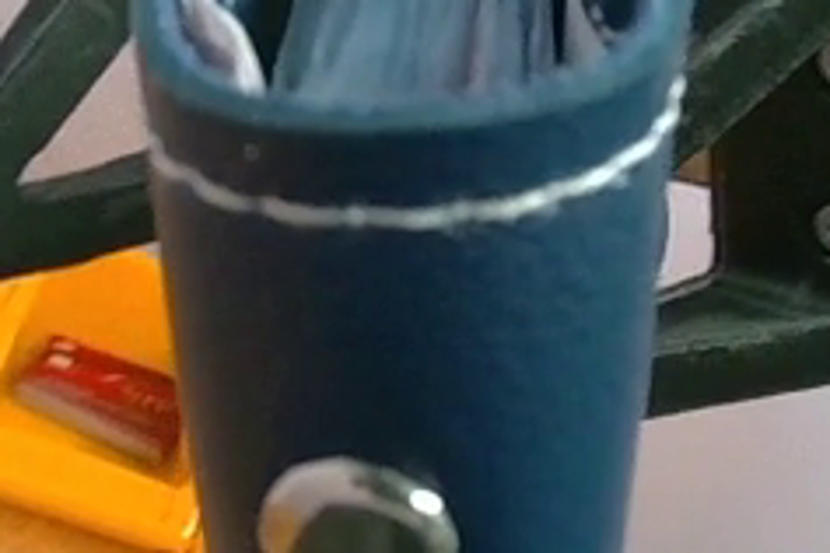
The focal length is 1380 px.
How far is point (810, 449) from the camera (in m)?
0.776
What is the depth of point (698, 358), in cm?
15.7
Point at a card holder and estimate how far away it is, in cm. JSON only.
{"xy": [407, 267], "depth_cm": 4.2}
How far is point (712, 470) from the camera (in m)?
0.795
